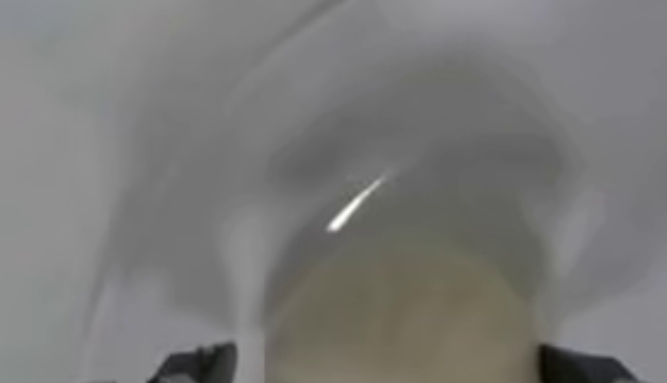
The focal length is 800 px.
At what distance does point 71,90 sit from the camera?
258 mm

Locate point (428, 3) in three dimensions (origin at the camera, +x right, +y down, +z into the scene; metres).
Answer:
(0.028, -0.056, 0.233)

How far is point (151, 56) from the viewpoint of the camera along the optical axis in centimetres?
25.8

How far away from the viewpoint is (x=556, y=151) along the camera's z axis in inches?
9.54

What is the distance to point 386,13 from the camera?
0.233 m

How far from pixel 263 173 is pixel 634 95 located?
115mm

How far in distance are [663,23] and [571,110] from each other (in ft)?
0.122

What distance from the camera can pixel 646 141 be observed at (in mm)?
241

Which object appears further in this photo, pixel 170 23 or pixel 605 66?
pixel 170 23

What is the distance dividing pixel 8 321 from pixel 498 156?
163mm

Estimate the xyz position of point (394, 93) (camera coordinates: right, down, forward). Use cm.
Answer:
(1.8, -3.0, 23.8)

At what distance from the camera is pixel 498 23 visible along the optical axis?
236mm

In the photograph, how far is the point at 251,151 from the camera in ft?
0.766

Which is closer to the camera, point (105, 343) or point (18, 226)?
point (105, 343)

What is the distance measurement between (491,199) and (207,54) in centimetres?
10.2

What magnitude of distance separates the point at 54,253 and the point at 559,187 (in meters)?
0.160

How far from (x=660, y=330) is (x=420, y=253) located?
77mm

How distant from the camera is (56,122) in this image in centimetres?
25.8

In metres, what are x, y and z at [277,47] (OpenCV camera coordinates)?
(-0.016, -0.042, 0.231)

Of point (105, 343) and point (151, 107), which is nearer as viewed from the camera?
point (105, 343)

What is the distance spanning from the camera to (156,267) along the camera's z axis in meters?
0.231
